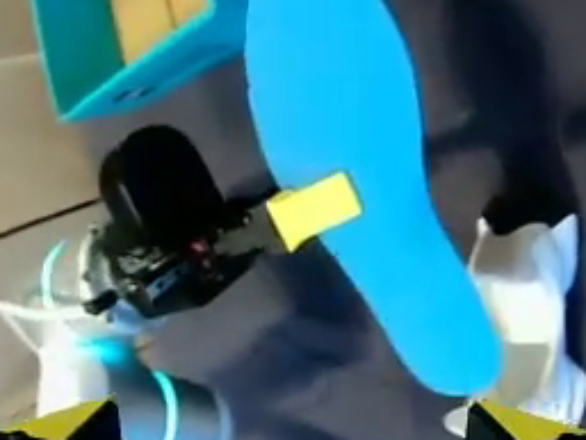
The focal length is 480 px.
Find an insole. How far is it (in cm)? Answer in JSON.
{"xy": [365, 174], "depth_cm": 22.2}
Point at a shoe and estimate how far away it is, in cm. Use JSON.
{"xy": [536, 302], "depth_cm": 33.1}
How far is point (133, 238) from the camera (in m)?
0.278
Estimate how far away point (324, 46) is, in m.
0.216
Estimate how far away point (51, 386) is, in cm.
36.0
